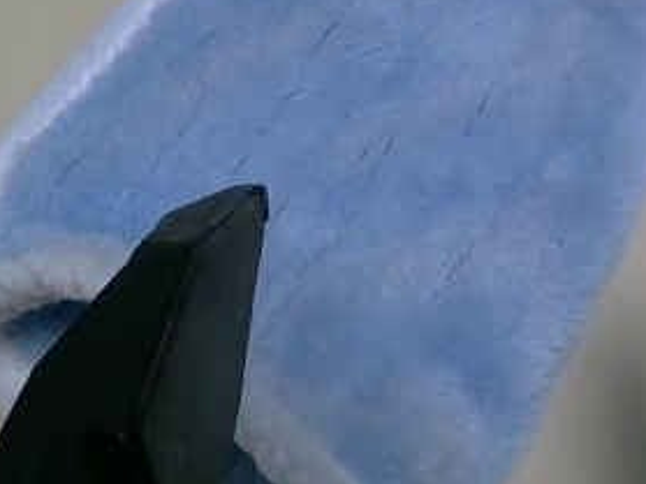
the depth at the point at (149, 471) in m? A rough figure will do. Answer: I'd estimate 0.08 metres.
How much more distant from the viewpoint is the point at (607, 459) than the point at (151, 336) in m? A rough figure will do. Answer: Something like 0.07 metres.
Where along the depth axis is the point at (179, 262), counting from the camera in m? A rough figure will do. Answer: 0.10 metres from the camera.
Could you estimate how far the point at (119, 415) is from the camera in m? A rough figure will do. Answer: Maybe 0.08 metres.
